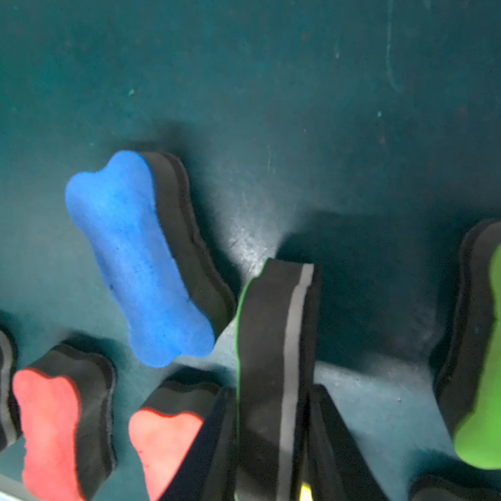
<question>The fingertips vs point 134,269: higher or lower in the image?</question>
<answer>lower</answer>
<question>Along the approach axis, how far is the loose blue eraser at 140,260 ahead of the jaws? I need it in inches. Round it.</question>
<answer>1 in</answer>
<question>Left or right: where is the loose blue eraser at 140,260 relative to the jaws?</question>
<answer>left</answer>
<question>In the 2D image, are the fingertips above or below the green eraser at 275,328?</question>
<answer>below</answer>
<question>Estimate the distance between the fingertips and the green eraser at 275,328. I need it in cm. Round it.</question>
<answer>3 cm</answer>
